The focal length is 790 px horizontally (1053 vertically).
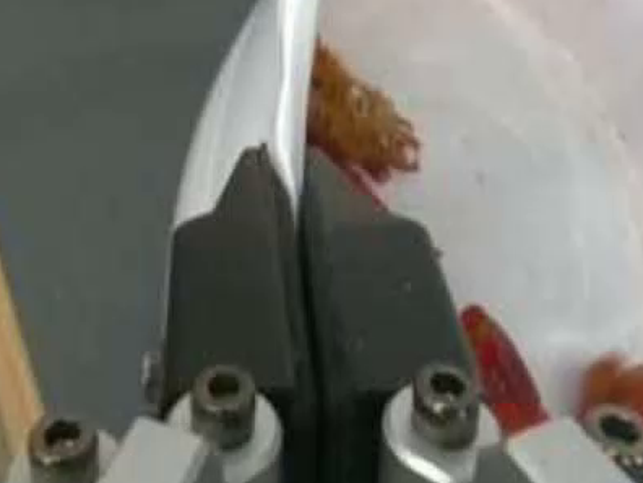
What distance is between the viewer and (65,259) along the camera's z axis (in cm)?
31.5

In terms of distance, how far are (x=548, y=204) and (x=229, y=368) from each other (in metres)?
0.171

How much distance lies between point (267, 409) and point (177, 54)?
29.0 centimetres

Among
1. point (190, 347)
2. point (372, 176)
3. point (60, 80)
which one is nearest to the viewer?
point (190, 347)

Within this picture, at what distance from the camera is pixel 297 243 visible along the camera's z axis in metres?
0.119

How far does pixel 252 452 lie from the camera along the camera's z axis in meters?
0.087

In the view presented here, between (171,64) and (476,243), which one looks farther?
(171,64)

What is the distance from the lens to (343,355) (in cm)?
9.7

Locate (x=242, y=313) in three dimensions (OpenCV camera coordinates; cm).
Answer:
(-1.0, 0.7, 10.1)

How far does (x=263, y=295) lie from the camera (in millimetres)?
104

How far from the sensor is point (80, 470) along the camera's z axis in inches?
3.24

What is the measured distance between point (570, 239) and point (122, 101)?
0.197 m

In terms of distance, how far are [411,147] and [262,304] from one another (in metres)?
0.124

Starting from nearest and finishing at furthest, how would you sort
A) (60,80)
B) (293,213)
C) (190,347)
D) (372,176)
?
(190,347) < (293,213) < (372,176) < (60,80)

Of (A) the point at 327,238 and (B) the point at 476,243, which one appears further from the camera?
(B) the point at 476,243

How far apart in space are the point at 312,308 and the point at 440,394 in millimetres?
24

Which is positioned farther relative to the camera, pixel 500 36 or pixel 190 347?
pixel 500 36

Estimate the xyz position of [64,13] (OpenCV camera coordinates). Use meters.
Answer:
(-0.119, -0.079, 0.350)

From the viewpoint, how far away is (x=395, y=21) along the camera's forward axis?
21.7 cm

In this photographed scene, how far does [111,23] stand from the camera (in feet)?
1.169

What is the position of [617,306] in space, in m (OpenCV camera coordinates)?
(0.088, 0.014, 0.250)

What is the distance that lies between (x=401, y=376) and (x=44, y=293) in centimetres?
24.5

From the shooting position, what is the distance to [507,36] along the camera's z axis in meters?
0.237
